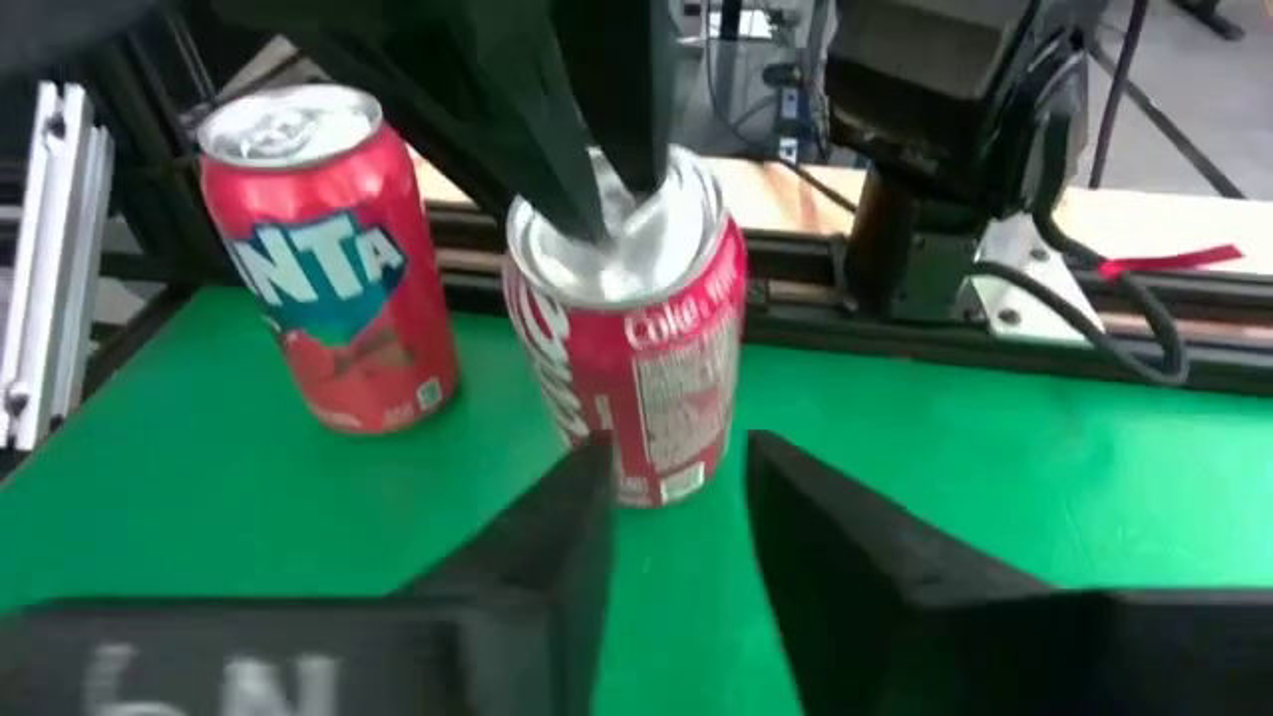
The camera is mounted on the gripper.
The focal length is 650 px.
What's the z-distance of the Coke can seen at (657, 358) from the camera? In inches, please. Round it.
About 6 in
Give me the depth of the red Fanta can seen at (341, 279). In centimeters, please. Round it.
About 21 cm
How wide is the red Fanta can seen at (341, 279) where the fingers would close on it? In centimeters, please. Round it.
About 6 cm
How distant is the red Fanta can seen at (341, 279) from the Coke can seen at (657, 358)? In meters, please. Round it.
About 0.11 m
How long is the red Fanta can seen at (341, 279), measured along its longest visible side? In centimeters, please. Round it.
About 13 cm
